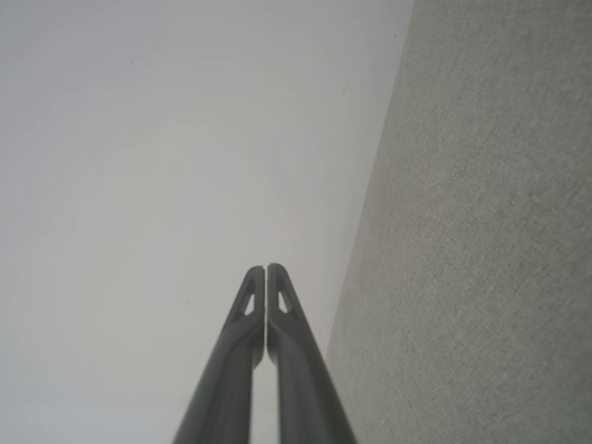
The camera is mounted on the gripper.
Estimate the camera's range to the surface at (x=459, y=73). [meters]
0.226 meters
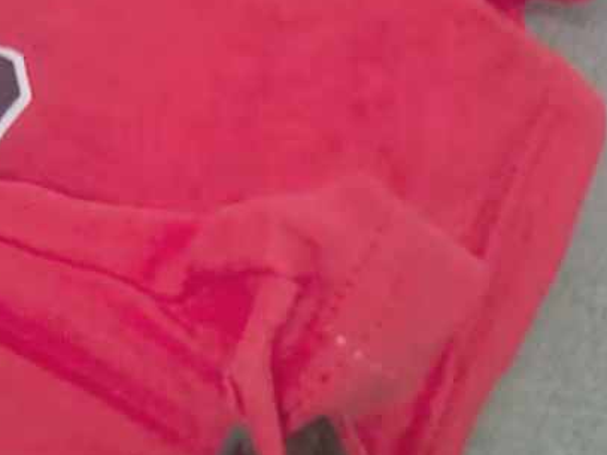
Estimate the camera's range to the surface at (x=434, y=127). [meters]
0.170 meters
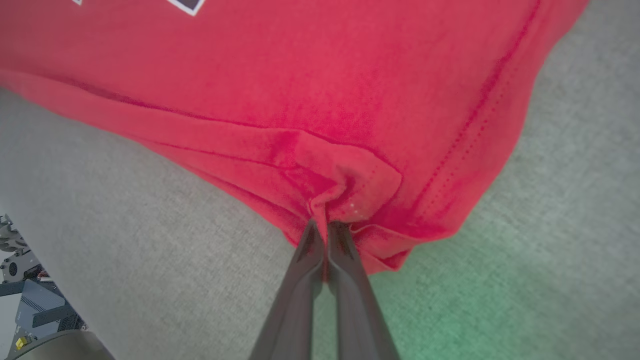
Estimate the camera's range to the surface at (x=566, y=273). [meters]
0.084 meters
